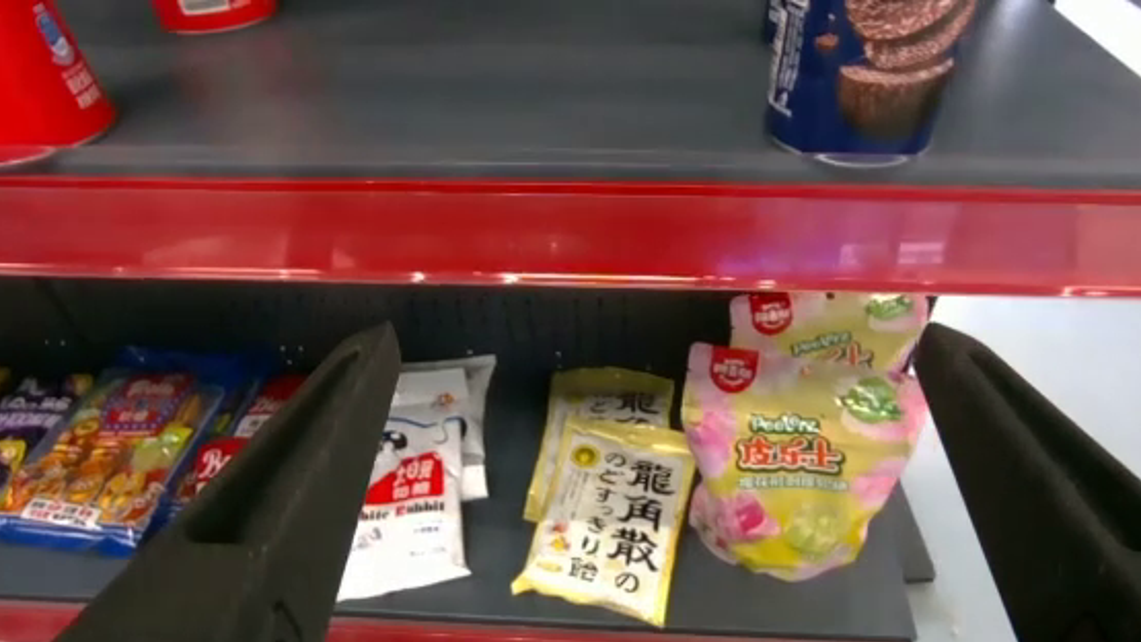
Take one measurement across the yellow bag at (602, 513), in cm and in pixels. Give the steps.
Real span ≈ 11.9 cm
Endpoints: (550, 502), (678, 531)
Span in the image = √((678 - 550)² + (531 - 502)²) = 131 px
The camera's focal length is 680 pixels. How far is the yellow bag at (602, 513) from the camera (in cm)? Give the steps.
Depth = focal length × real span / span in the image = 680 × 11.9 / 131 = 61.8 cm
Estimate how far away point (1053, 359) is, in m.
1.433
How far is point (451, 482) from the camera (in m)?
0.624
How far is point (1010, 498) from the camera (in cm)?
9.7
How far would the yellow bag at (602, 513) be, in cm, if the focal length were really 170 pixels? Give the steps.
Depth = focal length × real span / span in the image = 170 × 11.9 / 131 = 15.4 cm
